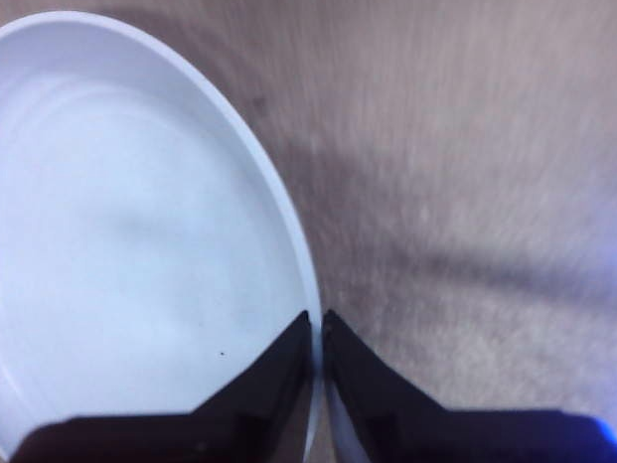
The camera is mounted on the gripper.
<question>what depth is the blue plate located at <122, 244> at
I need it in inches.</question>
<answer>7.1 inches.</answer>
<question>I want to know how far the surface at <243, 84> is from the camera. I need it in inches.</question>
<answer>6.6 inches.</answer>
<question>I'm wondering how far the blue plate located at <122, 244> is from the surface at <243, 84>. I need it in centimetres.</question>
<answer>7.9 centimetres.</answer>
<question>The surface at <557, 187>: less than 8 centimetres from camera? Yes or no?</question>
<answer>No.</answer>
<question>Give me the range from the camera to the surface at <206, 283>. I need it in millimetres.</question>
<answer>170 millimetres.</answer>
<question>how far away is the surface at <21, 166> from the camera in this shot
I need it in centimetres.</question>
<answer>18.8 centimetres.</answer>
